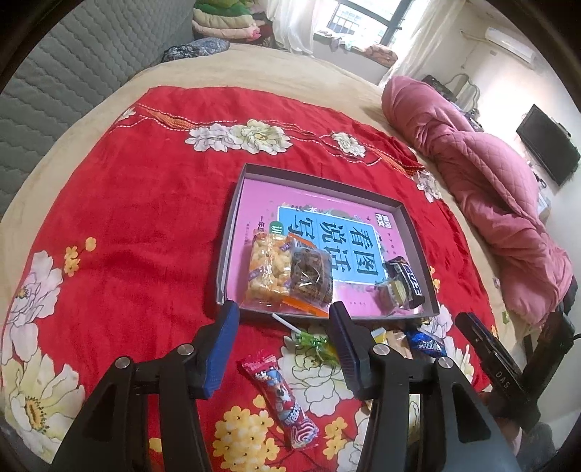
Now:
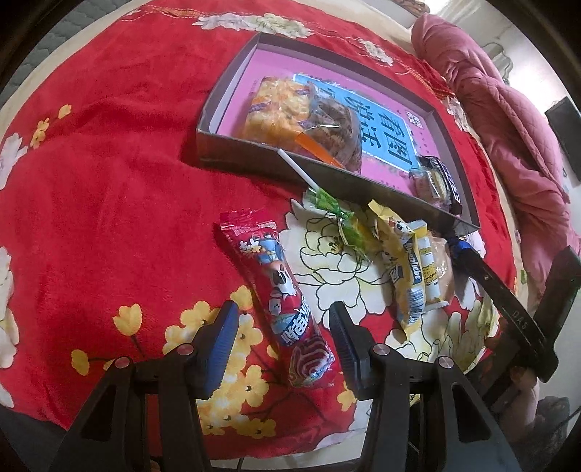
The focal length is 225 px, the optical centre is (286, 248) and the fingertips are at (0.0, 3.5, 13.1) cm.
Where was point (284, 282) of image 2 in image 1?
[283, 394]
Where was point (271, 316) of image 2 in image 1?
[277, 412]
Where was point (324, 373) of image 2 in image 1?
[312, 439]
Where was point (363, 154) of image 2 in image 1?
[335, 285]
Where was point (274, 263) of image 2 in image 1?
[276, 385]
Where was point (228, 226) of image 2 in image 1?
[247, 364]
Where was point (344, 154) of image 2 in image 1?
[319, 297]
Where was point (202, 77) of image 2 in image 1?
[204, 226]
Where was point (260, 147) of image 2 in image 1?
[260, 312]
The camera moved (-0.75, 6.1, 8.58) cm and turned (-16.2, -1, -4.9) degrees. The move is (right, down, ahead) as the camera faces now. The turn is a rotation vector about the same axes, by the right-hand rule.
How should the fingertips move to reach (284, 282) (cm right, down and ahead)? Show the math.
Match in image 1: (283, 394)
Lens distortion: too large to triangulate
Estimated depth ≈ 11.5 cm
Right of the camera = (x - centre x) · depth / focal length = (284 - 286) · 11.5 / 225 = -0.1 cm
Down from the camera = (y - centre y) · depth / focal length = (282 - 248) · 11.5 / 225 = 1.7 cm
Offset = (right, down, depth) - fingertips = (-0.1, 1.7, 11.5) - (0.0, 3.5, 13.1) = (-0.1, -1.8, -1.6) cm
Between the fingers? no
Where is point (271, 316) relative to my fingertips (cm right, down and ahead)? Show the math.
Match in image 1: (277, 412)
Lens distortion: too large to triangulate
Estimated depth ≈ 11.7 cm
Right of the camera ≈ -0.8 cm
Down from the camera ≈ 3.7 cm
Offset = (right, down, depth) - fingertips = (-0.8, 3.7, 11.7) - (0.0, 3.5, 13.1) = (-0.8, 0.2, -1.4) cm
Between the fingers? yes
